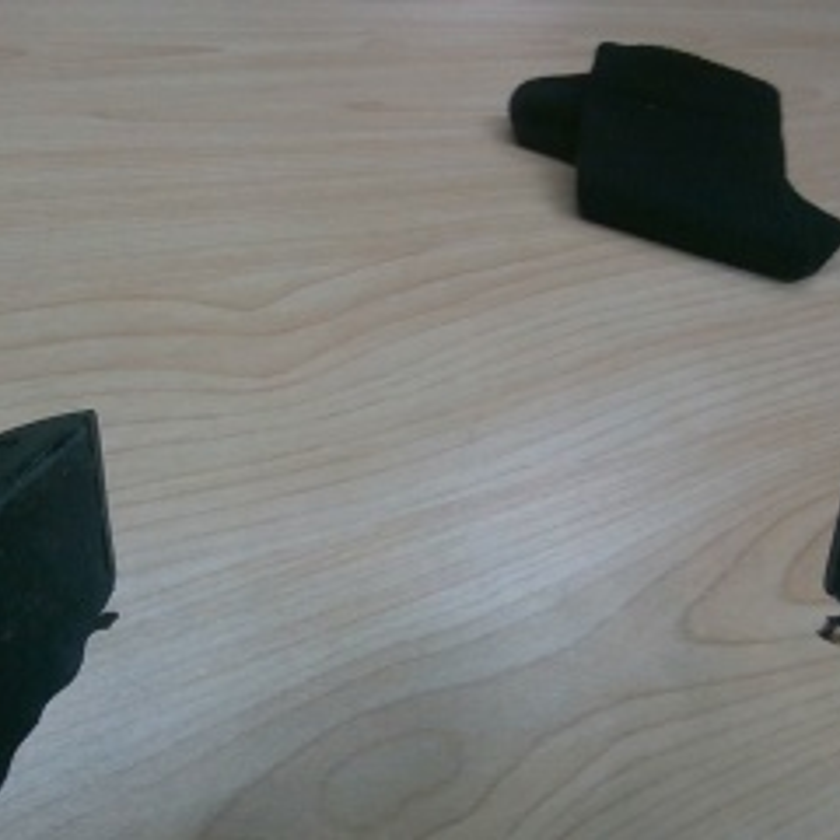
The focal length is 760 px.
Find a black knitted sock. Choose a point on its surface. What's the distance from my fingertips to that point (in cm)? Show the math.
Where the fingertips would meet: at (463, 471), depth ~ 11.4 cm
Black knitted sock: at (663, 124), depth ~ 26.1 cm
Ahead = object depth - fingertip depth = 26.1 - 11.4 = 14.7 cm
Right of the fingertips ~ 8.1 cm
Down from the fingertips ~ -11.0 cm
Distance = sqrt(ahead**2 + right**2 + down**2) = sqrt(14.7**2 + 8.1**2 + (-11.0)**2) = 20.1 cm
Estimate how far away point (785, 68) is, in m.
0.41
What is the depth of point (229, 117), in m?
0.27
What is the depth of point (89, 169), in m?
0.23
